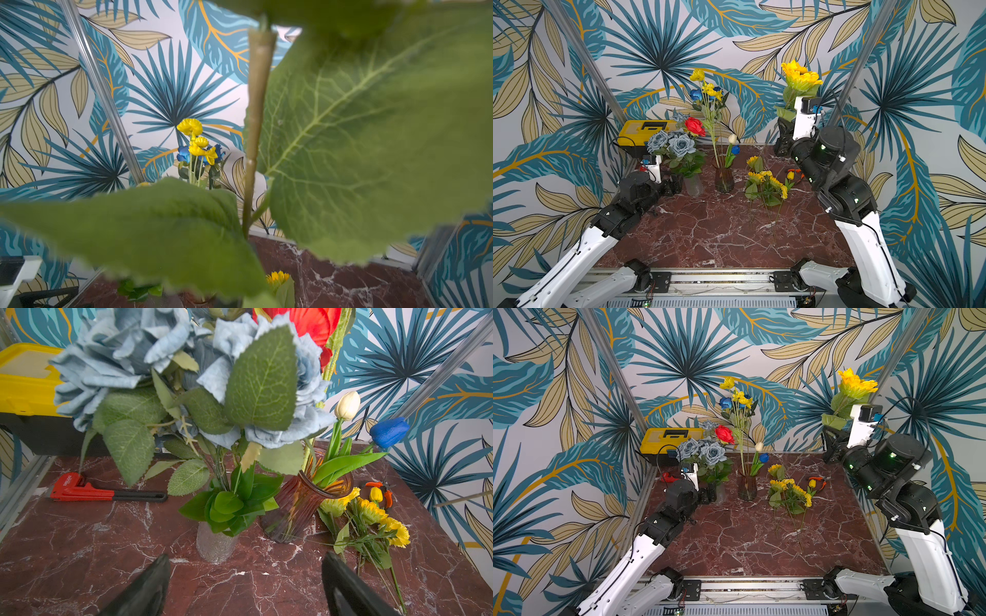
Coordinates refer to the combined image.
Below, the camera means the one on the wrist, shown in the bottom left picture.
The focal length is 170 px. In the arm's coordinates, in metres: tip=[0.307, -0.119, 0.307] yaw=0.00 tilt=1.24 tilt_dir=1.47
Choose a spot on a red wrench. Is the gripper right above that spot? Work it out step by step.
Red wrench: at (80, 491)
Where the gripper would land: (200, 610)
Gap right in the picture ≈ -0.281 m
Gap up in the picture ≈ 0.177 m
Picture right, in the arm's axes = (cos(yaw), sin(yaw)) = (cos(0.00), sin(0.00)) = (1.000, 0.000)
Picture up, in the arm's axes = (-sin(yaw), cos(yaw)) = (0.000, 1.000)
Move = gap right × picture right + gap up × picture up = -0.281 × (1.000, 0.000) + 0.177 × (0.000, 1.000) = (-0.281, 0.177) m
Target = tip + move = (0.307, -0.119) + (-0.281, 0.177) = (0.026, 0.058) m
Distance to move = √((-0.281)² + 0.177²) = 0.332 m
Lined up (within 0.02 m)? 0.332 ≥ 0.02, so no
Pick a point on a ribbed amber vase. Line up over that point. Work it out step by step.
Ribbed amber vase: at (298, 509)
Where the gripper would land: (200, 610)
Gap right in the picture ≈ 0.145 m
Gap up in the picture ≈ 0.129 m
Picture right, in the arm's axes = (cos(yaw), sin(yaw)) = (cos(0.00), sin(0.00)) = (1.000, 0.000)
Picture up, in the arm's axes = (-sin(yaw), cos(yaw)) = (0.000, 1.000)
Move = gap right × picture right + gap up × picture up = 0.145 × (1.000, 0.000) + 0.129 × (0.000, 1.000) = (0.145, 0.129) m
Target = tip + move = (0.307, -0.119) + (0.145, 0.129) = (0.452, 0.010) m
Distance to move = √(0.145² + 0.129²) = 0.194 m
Lined up to begin with (within 0.02 m)? 0.194 ≥ 0.02, so no
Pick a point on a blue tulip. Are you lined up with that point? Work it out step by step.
Blue tulip: at (388, 432)
Where the gripper would land: (200, 610)
Gap right in the picture ≈ 0.200 m
Gap up in the picture ≈ 0.160 m
Picture right, in the arm's axes = (cos(yaw), sin(yaw)) = (cos(0.00), sin(0.00)) = (1.000, 0.000)
Picture up, in the arm's axes = (-sin(yaw), cos(yaw)) = (0.000, 1.000)
Move = gap right × picture right + gap up × picture up = 0.200 × (1.000, 0.000) + 0.160 × (0.000, 1.000) = (0.200, 0.160) m
Target = tip + move = (0.307, -0.119) + (0.200, 0.160) = (0.507, 0.041) m
Distance to move = √(0.200² + 0.160²) = 0.256 m
Lined up (within 0.02 m)? 0.256 ≥ 0.02, so no
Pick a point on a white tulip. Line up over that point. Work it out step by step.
White tulip: at (347, 404)
Where the gripper would land: (200, 610)
Gap right in the picture ≈ 0.172 m
Gap up in the picture ≈ 0.227 m
Picture right, in the arm's axes = (cos(yaw), sin(yaw)) = (cos(0.00), sin(0.00)) = (1.000, 0.000)
Picture up, in the arm's axes = (-sin(yaw), cos(yaw)) = (0.000, 1.000)
Move = gap right × picture right + gap up × picture up = 0.172 × (1.000, 0.000) + 0.227 × (0.000, 1.000) = (0.172, 0.227) m
Target = tip + move = (0.307, -0.119) + (0.172, 0.227) = (0.479, 0.108) m
Distance to move = √(0.172² + 0.227²) = 0.285 m
Lined up to begin with (within 0.02 m)? 0.285 ≥ 0.02, so no
